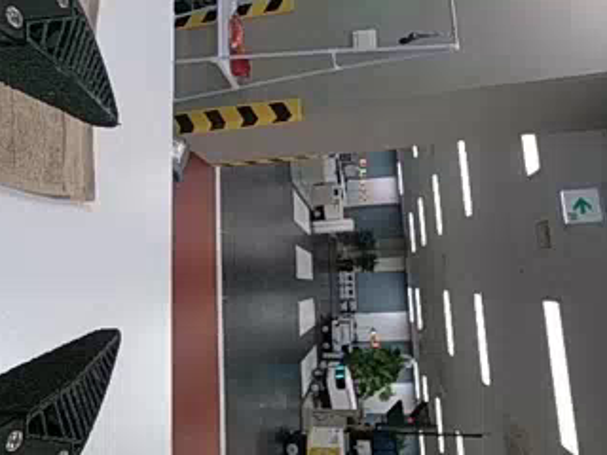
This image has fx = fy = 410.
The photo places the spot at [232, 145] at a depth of two hundred sixty-three centimetres.
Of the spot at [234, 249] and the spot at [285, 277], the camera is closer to the spot at [234, 249].
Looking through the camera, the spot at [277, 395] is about four hundred eighty-two centimetres away.
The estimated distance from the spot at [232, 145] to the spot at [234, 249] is one hundred twenty-six centimetres.
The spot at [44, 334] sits thirty-five centimetres from the camera.
